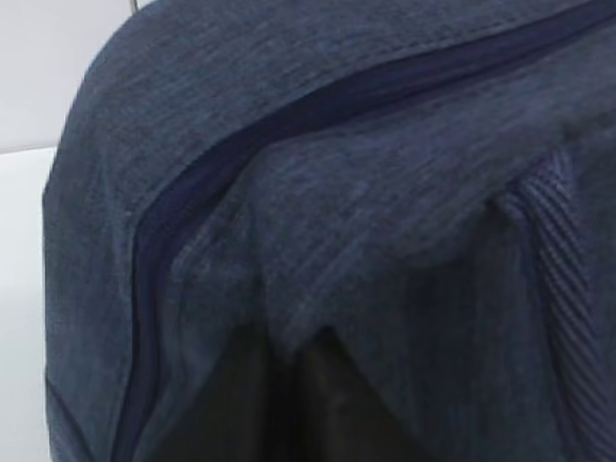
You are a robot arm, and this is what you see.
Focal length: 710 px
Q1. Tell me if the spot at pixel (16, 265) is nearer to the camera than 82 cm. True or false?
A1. true

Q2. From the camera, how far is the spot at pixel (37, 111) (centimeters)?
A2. 42.1 cm

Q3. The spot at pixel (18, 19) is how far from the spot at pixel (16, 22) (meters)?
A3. 0.002 m

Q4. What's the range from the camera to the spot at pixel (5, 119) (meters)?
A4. 0.419 m

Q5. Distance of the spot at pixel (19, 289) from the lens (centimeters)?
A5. 33.9 cm

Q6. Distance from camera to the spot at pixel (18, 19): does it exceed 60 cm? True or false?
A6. false

